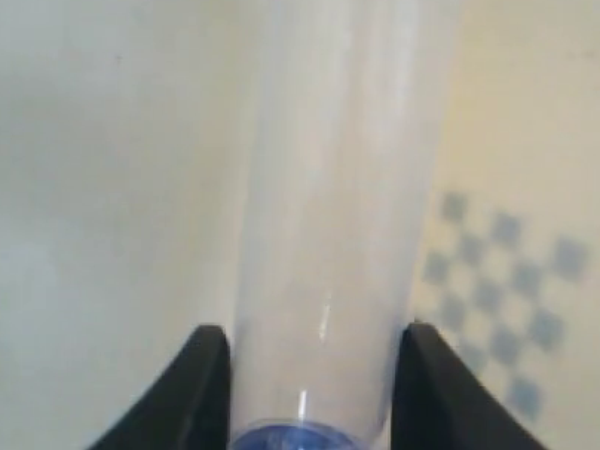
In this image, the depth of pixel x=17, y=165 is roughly 15.4 centimeters.
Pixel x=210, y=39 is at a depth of 16.4 centimeters.
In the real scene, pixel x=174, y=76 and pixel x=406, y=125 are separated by 5.4 centimeters, point to point.
